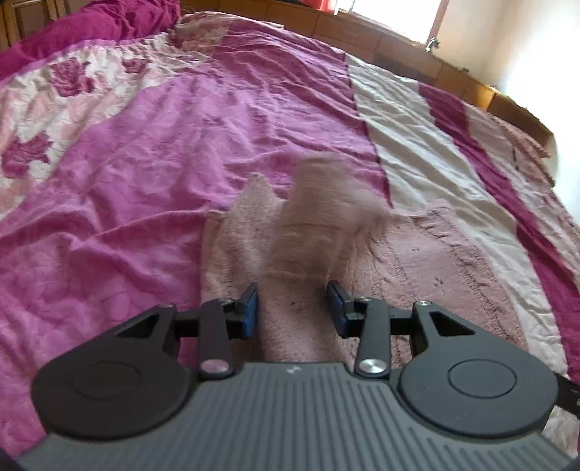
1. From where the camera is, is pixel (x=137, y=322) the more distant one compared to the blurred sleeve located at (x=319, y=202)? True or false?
false
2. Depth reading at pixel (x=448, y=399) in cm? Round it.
4 cm
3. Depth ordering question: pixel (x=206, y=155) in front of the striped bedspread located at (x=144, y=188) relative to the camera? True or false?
false
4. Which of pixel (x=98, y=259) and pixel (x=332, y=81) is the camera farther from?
pixel (x=332, y=81)
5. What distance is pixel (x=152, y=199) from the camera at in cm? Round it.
23 cm
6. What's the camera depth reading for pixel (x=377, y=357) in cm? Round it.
6 cm
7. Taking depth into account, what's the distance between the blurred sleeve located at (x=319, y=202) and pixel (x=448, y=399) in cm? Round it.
12 cm
